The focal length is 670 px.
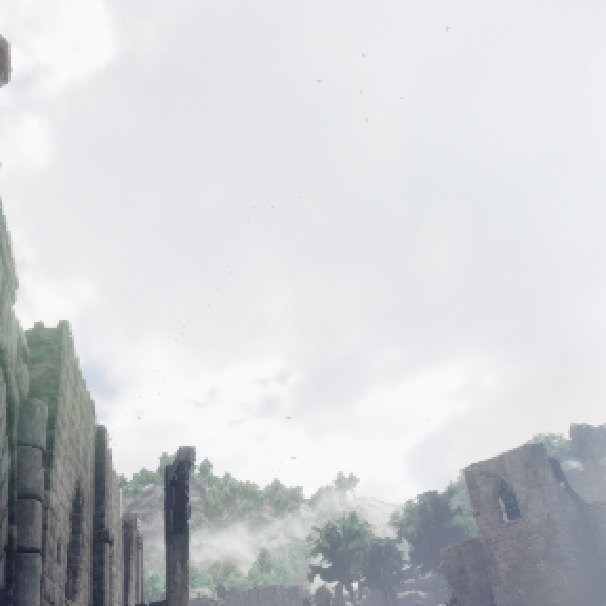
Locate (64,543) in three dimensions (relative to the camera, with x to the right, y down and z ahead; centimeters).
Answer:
(-549, 559, 1667)

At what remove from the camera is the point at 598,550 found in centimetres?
4342

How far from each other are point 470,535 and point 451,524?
2.70 metres

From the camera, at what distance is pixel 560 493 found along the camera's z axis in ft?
146

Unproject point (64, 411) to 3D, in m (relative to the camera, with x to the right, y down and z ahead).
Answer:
(-4.82, 2.18, 14.44)

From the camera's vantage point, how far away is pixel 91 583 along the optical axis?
2100 centimetres

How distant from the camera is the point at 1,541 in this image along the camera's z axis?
295 inches

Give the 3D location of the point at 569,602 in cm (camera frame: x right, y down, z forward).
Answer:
(1628, 1803, 4060)

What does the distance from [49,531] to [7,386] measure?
21.2ft

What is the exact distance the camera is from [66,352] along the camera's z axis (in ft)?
48.0

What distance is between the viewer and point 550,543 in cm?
4236

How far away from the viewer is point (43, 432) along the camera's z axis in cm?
919

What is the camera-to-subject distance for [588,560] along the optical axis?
4293 centimetres

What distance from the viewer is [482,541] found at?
4649 centimetres

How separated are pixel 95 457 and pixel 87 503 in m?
2.45
